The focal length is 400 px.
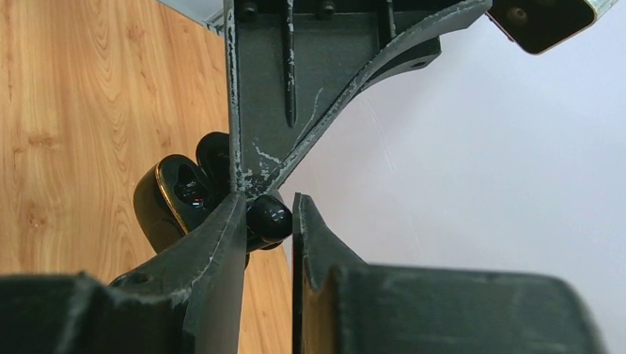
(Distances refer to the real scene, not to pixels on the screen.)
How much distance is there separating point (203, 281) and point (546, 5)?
18.0cm

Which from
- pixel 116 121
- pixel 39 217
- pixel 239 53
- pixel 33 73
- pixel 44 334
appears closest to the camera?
pixel 44 334

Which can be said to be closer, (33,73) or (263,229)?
(263,229)

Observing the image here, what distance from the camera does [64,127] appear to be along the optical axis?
1.462 feet

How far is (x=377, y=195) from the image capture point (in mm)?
673

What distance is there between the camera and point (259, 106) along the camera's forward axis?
0.151 metres

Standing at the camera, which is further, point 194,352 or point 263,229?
point 263,229

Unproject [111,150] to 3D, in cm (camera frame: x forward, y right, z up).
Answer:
(49.1, -25.7, 3.3)

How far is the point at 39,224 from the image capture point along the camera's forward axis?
1.267 feet

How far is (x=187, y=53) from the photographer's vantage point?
70.9 centimetres

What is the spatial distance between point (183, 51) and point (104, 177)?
1.064 ft

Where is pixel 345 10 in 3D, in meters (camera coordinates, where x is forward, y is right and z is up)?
(0.154, 0.012, 0.064)

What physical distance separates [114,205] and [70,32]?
243 mm

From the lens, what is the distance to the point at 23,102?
41.4cm

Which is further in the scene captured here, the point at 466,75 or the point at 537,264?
the point at 466,75

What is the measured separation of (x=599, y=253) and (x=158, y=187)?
0.567m

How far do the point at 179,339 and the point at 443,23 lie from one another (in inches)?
5.75

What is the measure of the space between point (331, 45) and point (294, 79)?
0.064 ft

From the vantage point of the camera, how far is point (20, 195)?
0.378m

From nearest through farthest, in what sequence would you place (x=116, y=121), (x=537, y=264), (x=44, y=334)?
1. (x=44, y=334)
2. (x=116, y=121)
3. (x=537, y=264)

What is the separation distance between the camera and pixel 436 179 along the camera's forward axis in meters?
0.631

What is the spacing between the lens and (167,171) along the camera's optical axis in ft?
0.490

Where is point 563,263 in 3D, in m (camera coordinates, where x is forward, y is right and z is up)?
(0.545, 0.318, -0.109)
